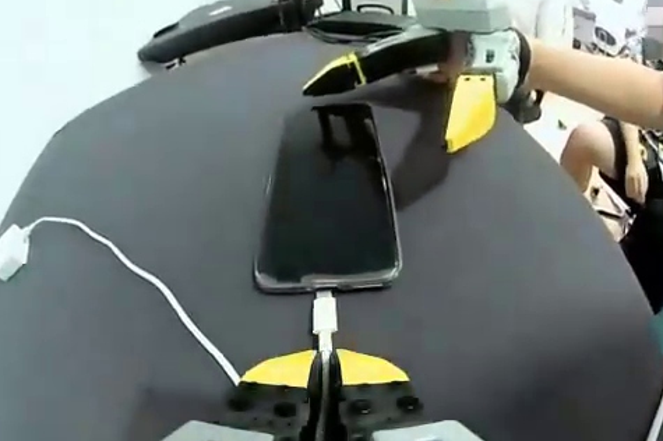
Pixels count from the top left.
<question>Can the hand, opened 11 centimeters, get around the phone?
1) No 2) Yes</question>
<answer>2</answer>
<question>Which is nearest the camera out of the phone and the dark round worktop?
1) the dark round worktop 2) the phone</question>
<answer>2</answer>
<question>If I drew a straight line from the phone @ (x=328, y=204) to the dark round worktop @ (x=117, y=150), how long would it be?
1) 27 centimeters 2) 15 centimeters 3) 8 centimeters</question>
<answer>1</answer>
